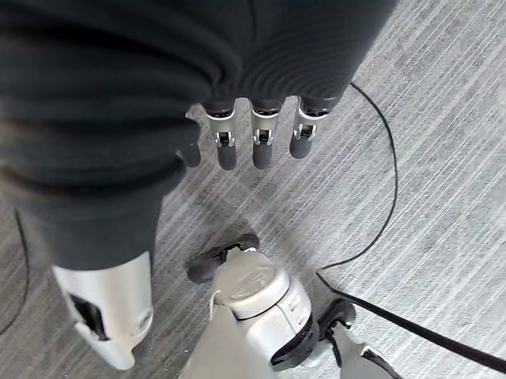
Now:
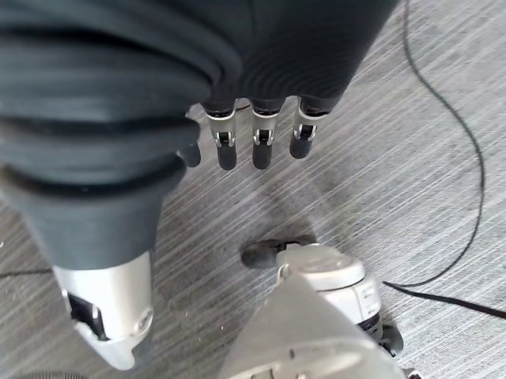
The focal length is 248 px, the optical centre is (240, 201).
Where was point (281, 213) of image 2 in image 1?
[218, 218]
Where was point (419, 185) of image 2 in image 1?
[336, 160]
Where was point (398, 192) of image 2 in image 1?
[318, 171]
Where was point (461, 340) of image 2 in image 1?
[407, 292]
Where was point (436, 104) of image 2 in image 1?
hidden
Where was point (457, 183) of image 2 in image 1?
[368, 150]
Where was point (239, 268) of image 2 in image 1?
[189, 285]
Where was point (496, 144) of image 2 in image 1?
[394, 106]
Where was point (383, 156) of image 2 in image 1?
hidden
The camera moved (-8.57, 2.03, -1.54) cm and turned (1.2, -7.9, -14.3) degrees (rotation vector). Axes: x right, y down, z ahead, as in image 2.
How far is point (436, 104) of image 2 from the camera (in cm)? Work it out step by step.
Match in image 1: hidden, so can't triangulate
Estimated depth ≈ 54.9 cm
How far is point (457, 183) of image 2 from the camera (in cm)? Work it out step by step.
Match in image 1: (368, 150)
Lens distortion: small
With the camera's turn undone = (368, 150) rotated by (-1.2, 7.9, 14.3) degrees = (423, 192)
Disparity in x = 423 − 457 = -34 px
Pixels from centre = 423 − 240 = 183 px
Depth = (focal length × move right − pixels from centre × move ahead) ÷ disparity = (248 × (-8.57) − 183 × (-1.54)) ÷ (-34) = (-2125.36 − (-281.82)) ÷ (-34) = -1843.54 ÷ (-34) = 54.2 cm
